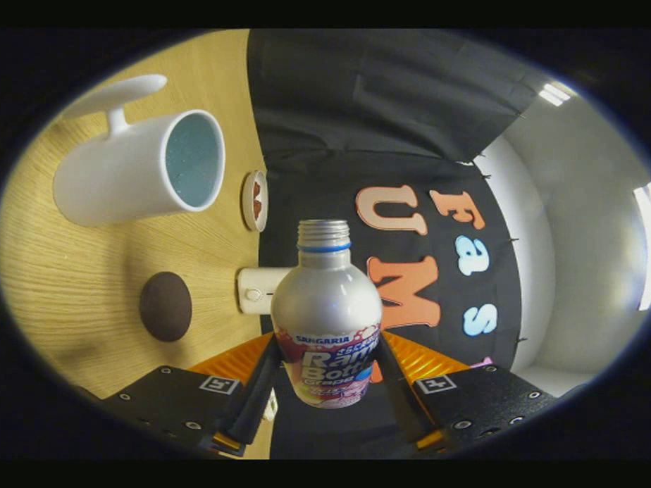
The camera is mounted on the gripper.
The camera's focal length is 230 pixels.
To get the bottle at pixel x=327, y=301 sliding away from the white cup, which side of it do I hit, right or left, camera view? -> left
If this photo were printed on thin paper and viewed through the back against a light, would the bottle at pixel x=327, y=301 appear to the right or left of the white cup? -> left
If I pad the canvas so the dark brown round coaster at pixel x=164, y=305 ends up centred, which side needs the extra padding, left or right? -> left
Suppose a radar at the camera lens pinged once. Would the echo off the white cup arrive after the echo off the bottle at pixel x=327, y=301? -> no
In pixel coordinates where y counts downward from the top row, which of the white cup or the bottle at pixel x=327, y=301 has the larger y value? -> the bottle
